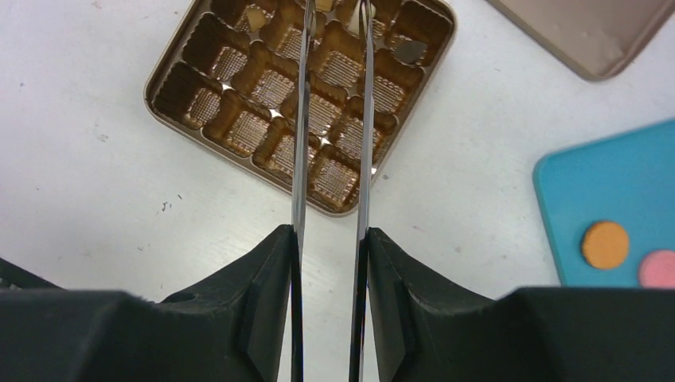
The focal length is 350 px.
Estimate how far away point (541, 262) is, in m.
0.32
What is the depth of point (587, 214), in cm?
31.4
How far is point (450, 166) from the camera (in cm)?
31.5
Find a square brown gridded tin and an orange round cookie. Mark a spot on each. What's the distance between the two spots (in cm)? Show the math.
Square brown gridded tin: at (221, 89), depth ≈ 29.7 cm
Orange round cookie: at (606, 244), depth ≈ 30.6 cm
Difference in the image plane ≈ 36.7 cm
Depth difference = 30.6 - 29.7 = 0.9 cm
Distance = √(difference in the image plane² + depth difference²) = √(36.7² + 0.9²) = 36.7 cm
